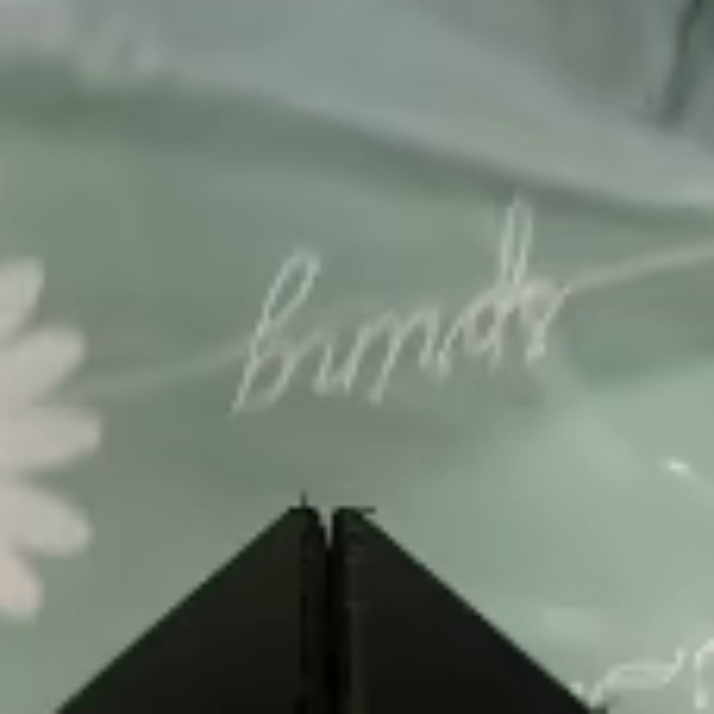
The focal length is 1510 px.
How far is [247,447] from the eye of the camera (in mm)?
364

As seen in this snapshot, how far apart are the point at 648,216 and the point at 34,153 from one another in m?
0.17

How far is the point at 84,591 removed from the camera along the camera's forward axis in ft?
1.14

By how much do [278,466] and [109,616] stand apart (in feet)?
0.18

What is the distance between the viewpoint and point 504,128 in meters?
0.40

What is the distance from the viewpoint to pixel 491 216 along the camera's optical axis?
0.39 metres

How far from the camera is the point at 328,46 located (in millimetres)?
376

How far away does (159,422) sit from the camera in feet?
1.16

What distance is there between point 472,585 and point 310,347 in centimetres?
7.7

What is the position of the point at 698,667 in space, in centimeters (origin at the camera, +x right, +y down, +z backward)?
(9.5, 8.7, -42.2)

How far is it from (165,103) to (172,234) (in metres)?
0.03

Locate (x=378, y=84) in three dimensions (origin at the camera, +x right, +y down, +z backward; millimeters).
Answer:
(6, -69, -381)

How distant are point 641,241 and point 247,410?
125 millimetres

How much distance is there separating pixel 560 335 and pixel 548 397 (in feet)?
0.06

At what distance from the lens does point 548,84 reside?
0.40 metres

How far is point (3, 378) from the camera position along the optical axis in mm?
339

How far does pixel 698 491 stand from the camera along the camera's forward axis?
0.42 m

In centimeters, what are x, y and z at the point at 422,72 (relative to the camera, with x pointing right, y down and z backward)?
(1.7, -7.3, -38.6)
